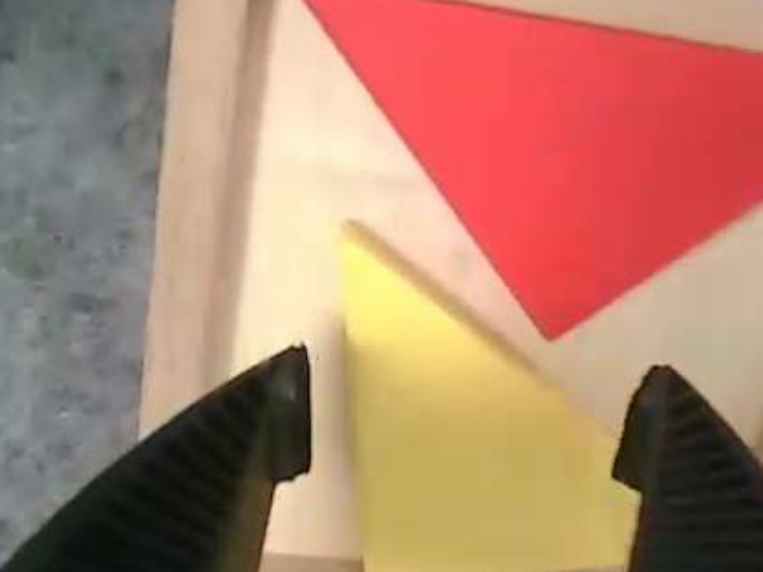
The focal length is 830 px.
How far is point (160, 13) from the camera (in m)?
0.121
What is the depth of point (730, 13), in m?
0.123
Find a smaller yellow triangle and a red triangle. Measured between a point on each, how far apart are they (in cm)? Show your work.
Smaller yellow triangle: at (462, 483), depth ≈ 14.6 cm
Red triangle: at (599, 154), depth ≈ 13.0 cm
Offset in the image plane ≈ 5.9 cm
Depth offset = 14.6 - 13.0 = 1.6 cm
Distance = √(offset in the image plane² + depth offset²) = √(5.9² + 1.6²) = 6.1 cm
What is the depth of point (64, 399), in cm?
14.0
